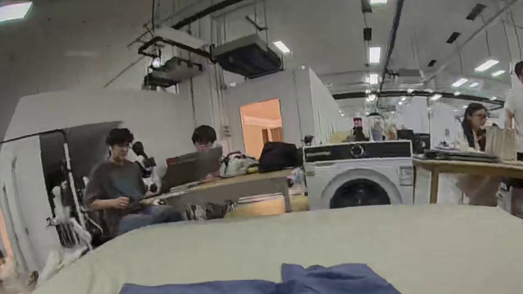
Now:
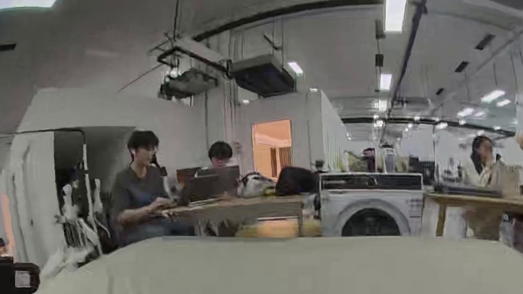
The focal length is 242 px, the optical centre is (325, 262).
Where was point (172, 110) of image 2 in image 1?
[158, 100]
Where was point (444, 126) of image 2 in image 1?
[439, 97]
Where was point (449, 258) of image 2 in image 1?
[440, 226]
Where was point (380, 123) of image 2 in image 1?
[373, 97]
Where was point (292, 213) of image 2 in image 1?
[277, 189]
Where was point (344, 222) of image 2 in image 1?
[332, 194]
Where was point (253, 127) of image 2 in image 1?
[241, 109]
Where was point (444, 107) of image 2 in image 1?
[437, 78]
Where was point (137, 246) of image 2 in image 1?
[124, 238]
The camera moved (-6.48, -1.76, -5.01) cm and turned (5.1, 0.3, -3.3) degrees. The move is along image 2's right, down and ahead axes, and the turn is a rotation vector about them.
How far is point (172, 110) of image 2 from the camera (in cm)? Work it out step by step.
Same point in image 1: (158, 100)
Lens distortion: too large to triangulate
Estimated depth ≈ 423.1 cm
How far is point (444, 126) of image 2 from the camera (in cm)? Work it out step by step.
Same point in image 1: (439, 97)
Lens distortion: too large to triangulate
Estimated depth ≈ 684.2 cm
